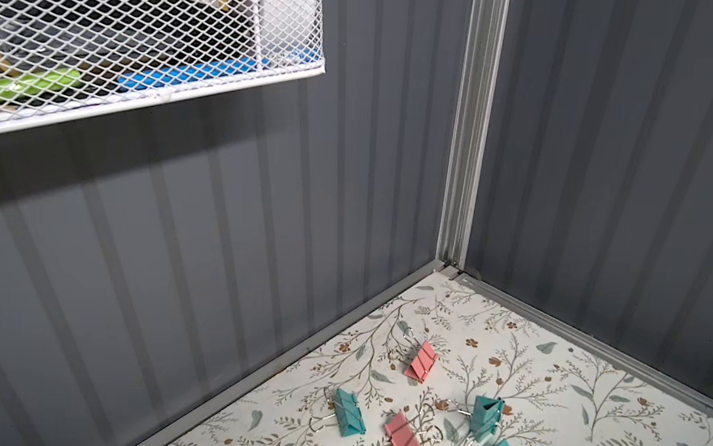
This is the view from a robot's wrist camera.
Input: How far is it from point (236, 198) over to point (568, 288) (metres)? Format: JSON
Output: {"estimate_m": 0.521}
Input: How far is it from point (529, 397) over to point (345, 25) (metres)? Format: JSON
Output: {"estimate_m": 0.449}
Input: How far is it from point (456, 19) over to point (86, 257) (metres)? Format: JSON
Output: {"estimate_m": 0.531}
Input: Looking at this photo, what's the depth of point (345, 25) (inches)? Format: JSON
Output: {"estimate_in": 19.7}
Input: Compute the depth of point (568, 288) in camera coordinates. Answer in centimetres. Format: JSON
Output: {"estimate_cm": 69.0}
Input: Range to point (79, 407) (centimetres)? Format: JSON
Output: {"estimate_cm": 40.5}
